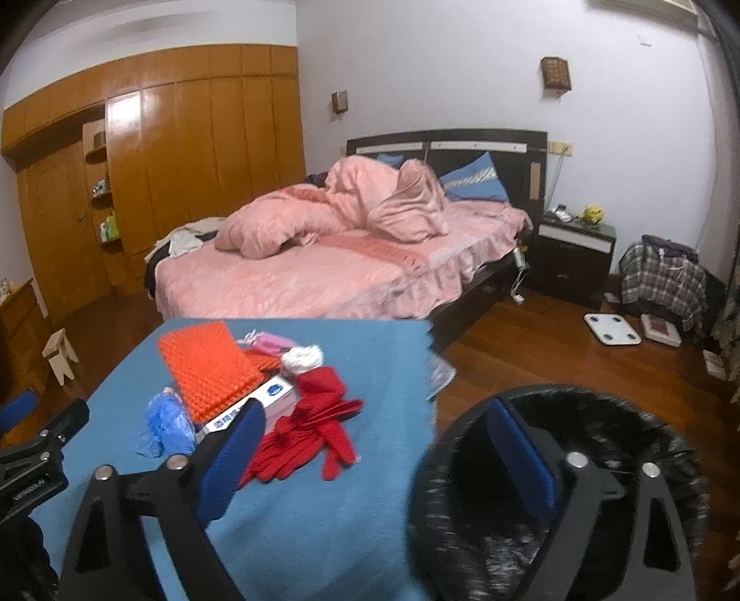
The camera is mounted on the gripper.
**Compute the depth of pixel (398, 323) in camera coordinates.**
52 cm

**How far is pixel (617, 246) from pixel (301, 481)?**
215 cm

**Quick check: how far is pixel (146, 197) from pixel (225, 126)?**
114 cm

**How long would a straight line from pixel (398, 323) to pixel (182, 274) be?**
98 cm

